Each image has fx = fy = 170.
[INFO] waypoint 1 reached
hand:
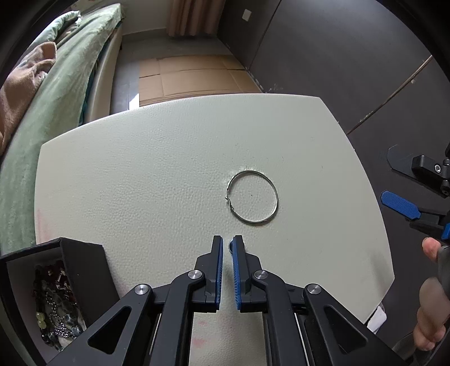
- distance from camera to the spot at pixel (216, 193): 150 mm
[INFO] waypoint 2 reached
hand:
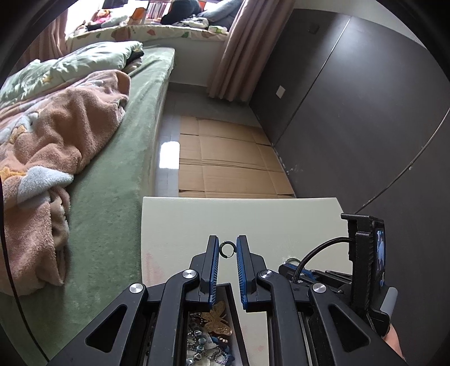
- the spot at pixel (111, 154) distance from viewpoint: 261 mm
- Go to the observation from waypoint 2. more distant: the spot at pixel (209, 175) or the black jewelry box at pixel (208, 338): The spot at pixel (209, 175)
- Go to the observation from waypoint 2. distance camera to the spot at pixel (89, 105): 224 mm
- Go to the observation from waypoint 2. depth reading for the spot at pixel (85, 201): 197 mm
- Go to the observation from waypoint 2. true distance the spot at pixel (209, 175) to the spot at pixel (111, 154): 656 mm
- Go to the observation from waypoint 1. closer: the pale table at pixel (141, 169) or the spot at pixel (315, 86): The pale table at pixel (141, 169)
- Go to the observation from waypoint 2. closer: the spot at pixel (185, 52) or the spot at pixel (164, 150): The spot at pixel (164, 150)
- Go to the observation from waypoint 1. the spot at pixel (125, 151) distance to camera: 140 mm
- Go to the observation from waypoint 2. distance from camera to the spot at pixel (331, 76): 655 mm
